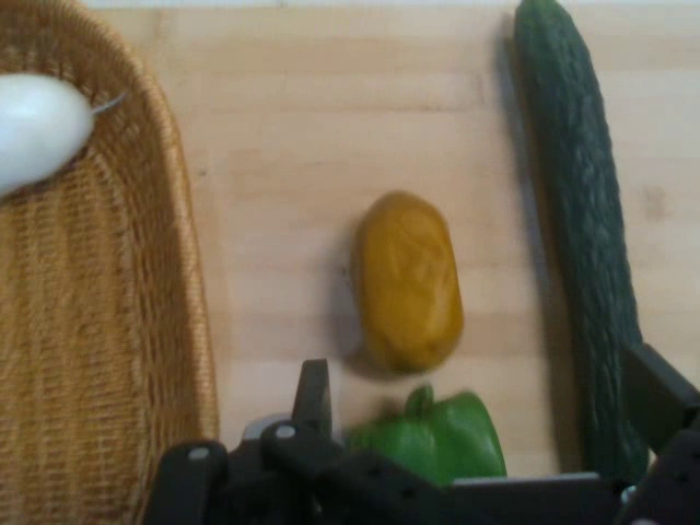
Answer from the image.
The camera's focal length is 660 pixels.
Which is the closer of the two, point (10, 117) or point (441, 118)? point (10, 117)
Of point (333, 114) and point (130, 419), which sits deeper in the scene? point (333, 114)
Please give distance of point (333, 114) from point (399, 301). Use inches. Digits only. 5.2
How far into the scene is point (535, 81), counting from the camera in inches? Digits only. 14.4
I want to know how far point (661, 46) is from the camera. Use inches. Digits only. 15.9
how far away is point (399, 301) from the camera in this shot
Use inches. Digits only. 12.3
